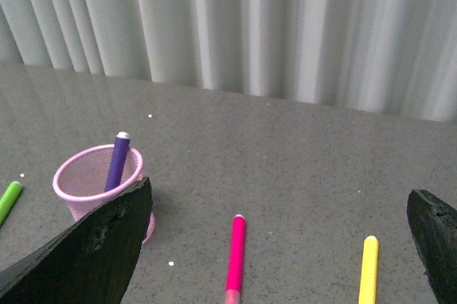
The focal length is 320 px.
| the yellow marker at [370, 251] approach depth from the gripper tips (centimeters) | 15.6 |
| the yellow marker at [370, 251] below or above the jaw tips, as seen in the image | below |
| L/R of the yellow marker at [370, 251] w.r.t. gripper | right |
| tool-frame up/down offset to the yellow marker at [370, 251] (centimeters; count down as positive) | 22.6 |
